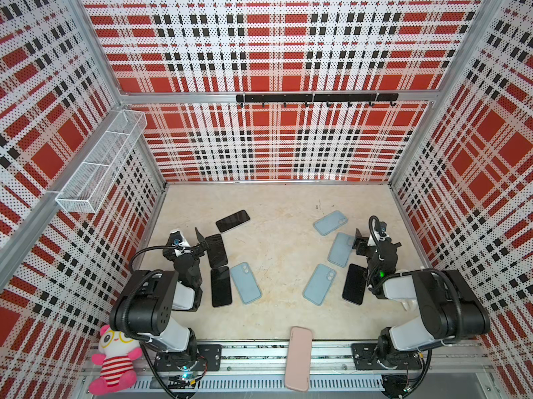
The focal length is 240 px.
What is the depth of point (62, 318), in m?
0.667
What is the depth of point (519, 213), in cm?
64.8
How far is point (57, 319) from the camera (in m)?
0.652
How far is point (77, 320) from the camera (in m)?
0.721
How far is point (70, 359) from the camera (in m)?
0.691
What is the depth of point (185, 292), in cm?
65.0
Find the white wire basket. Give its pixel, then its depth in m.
(80, 193), 0.687 m
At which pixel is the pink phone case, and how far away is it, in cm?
(298, 366), 71.8 cm
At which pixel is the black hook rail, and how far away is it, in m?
(258, 97), 0.895 m
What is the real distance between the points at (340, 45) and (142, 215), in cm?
103.6
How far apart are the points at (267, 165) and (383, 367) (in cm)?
92.0
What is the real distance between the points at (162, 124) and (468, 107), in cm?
112.5
